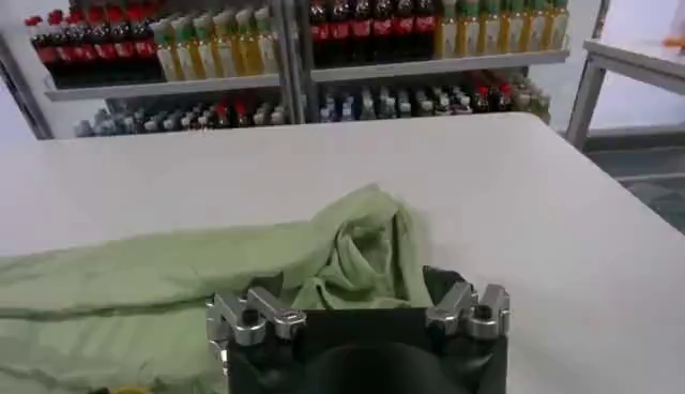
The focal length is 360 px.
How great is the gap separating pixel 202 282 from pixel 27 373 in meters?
0.12

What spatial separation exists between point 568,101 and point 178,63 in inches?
71.16

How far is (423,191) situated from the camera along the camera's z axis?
0.41m

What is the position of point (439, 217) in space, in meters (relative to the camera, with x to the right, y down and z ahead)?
(0.095, 0.014, 0.364)

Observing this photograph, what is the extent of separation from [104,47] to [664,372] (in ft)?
5.26

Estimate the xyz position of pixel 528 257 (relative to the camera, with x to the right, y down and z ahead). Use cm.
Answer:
(15.8, 4.6, 30.6)

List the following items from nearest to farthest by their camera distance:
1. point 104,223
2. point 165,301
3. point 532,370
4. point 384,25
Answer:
point 532,370, point 165,301, point 104,223, point 384,25

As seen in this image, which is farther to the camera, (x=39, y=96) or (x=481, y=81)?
(x=39, y=96)

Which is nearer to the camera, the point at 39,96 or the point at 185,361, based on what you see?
the point at 185,361

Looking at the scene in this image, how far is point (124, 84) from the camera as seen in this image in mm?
1285

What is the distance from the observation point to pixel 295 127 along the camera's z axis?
605mm

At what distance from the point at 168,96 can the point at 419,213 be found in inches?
60.01

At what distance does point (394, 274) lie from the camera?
0.939 ft

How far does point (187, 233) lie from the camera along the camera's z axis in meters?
0.37

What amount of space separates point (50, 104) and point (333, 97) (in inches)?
67.67

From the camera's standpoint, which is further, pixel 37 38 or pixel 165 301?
pixel 37 38

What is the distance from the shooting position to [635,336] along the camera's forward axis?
0.23 metres

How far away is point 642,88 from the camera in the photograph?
192.8 cm

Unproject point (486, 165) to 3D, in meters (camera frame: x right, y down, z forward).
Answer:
(0.179, -0.049, 0.452)

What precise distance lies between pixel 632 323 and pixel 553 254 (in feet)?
0.25

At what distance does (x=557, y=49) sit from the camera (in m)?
1.21

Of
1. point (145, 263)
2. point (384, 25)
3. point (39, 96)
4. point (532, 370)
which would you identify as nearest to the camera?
point (532, 370)

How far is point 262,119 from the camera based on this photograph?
1.35 metres
